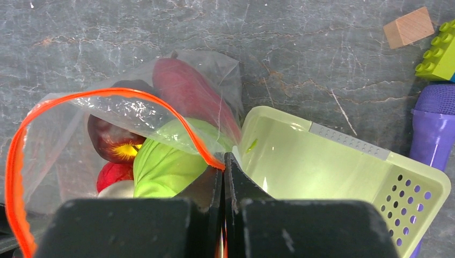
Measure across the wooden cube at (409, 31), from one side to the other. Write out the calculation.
Physical size ~ 3.0 cm
Opposite edges: (403, 16), (414, 41)
Size in the image = sqrt((414 - 403)**2 + (41 - 16)**2) = 27 px
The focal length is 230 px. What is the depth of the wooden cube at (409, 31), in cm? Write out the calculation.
Depth = focal length * physical size / size in the image = 230 * 3.0 / 27 = 25.6 cm
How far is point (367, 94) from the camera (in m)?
0.294
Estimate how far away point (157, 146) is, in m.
0.167
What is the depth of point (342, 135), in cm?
23.1
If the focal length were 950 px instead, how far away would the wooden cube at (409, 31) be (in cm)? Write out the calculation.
Depth = focal length * physical size / size in the image = 950 * 3.0 / 27 = 105.6 cm
